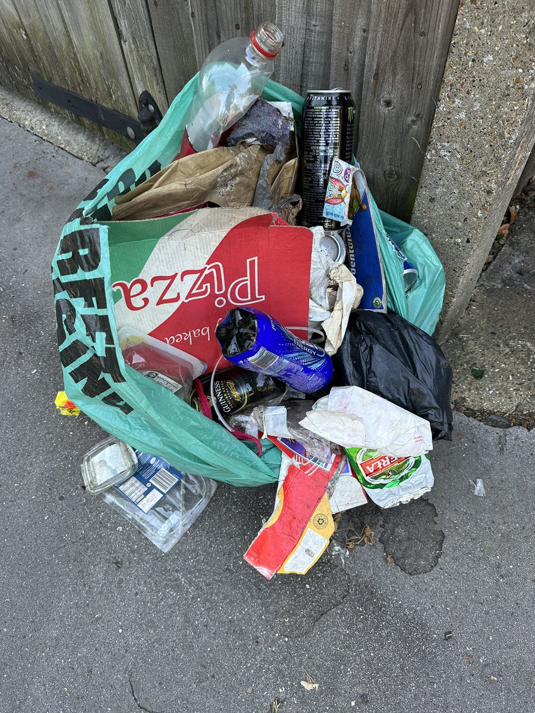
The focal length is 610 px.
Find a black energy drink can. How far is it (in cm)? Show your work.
Position in the image: (323, 149)
Edges: (310, 226), (333, 89)
Size in the image = sqrt((333 - 310)**2 + (226 - 89)**2) = 139 px
True size ~ 16.9 cm
Distance from the camera = focal length * true size / size in the image = 610 * 16.9 / 139 = 74.2 cm
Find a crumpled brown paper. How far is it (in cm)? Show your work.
Position in the image: (197, 183)
Edges: (114, 209), (267, 154)
Size in the image = sqrt((267 - 114)**2 + (209 - 154)**2) = 163 px
True size ~ 19.4 cm
Distance from the camera = focal length * true size / size in the image = 610 * 19.4 / 163 = 72.6 cm
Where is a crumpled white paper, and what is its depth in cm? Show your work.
Position in the image: (368, 423)
Edges: (308, 412), (432, 442)
Size in the image = sqrt((432 - 308)**2 + (442 - 412)**2) = 128 px
True size ~ 14.6 cm
Distance from the camera = focal length * true size / size in the image = 610 * 14.6 / 128 = 69.6 cm
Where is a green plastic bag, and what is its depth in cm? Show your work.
Position in the image: (97, 324)
Edges: (123, 161), (175, 466)
Size in the image = sqrt((175 - 123)**2 + (466 - 161)**2) = 309 px
True size ~ 35.0 cm
Distance from the camera = focal length * true size / size in the image = 610 * 35.0 / 309 = 69.1 cm
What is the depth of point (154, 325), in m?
0.713
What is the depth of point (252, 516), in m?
0.799
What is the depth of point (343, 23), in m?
0.730
